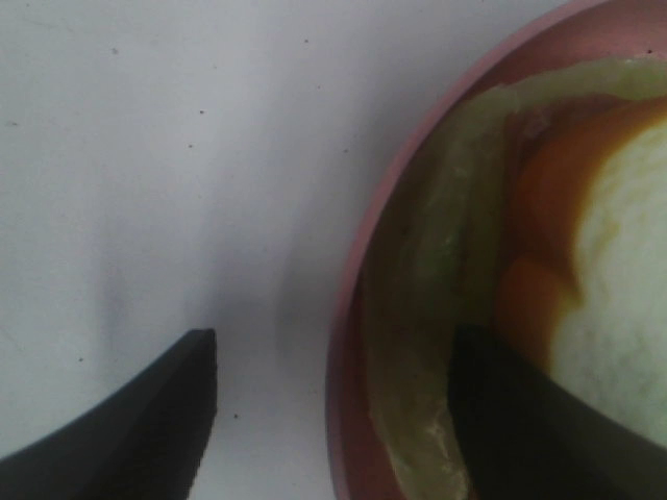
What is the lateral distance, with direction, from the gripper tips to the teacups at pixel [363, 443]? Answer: I don't see the teacups anywhere in the frame.
